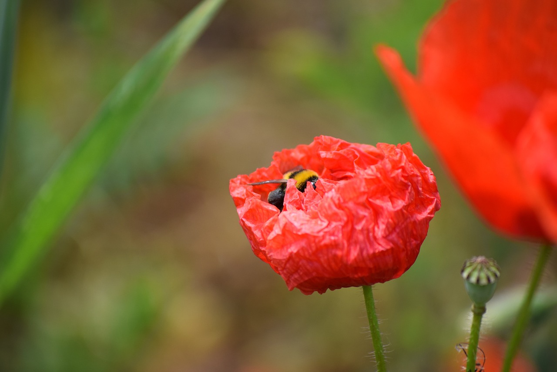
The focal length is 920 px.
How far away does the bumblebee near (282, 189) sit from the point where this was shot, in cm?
About 23.9 cm

